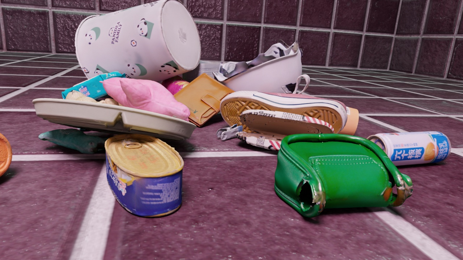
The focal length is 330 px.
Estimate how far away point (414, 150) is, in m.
0.511
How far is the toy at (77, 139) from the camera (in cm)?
51.2
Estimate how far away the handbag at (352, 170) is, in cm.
39.0
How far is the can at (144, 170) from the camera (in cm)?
39.0
